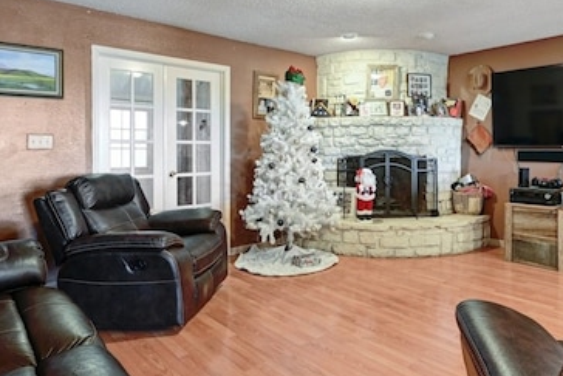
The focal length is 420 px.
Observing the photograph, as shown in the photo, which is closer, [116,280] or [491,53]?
[116,280]

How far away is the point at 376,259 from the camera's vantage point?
4347mm

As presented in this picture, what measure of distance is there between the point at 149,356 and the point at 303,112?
2598 mm

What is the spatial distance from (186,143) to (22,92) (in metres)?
1.46

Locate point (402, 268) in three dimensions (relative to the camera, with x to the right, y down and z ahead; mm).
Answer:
(1184, 756, 3983)

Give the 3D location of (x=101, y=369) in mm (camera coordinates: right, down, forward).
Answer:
(-548, 554, 1456)

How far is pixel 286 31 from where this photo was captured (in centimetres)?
418

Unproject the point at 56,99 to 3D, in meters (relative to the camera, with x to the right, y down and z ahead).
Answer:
(-1.80, -0.74, 3.61)

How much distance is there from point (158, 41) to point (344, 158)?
2.40 meters

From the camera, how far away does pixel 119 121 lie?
4010 millimetres

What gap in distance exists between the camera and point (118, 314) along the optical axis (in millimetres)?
2881

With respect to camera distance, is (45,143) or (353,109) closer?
(45,143)

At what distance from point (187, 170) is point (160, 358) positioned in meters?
2.29

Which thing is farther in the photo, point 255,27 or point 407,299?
point 255,27

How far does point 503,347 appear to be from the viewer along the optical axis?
112 cm

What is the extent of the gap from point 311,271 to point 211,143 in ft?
5.76

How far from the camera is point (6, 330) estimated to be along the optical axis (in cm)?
175

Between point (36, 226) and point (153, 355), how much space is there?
5.58 feet

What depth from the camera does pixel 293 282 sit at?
3.70 metres

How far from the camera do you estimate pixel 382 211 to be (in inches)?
194

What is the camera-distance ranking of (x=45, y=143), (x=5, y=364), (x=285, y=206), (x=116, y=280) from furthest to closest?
(x=285, y=206)
(x=45, y=143)
(x=116, y=280)
(x=5, y=364)

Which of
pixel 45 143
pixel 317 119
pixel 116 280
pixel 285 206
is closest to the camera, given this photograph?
pixel 116 280

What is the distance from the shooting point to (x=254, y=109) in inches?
188
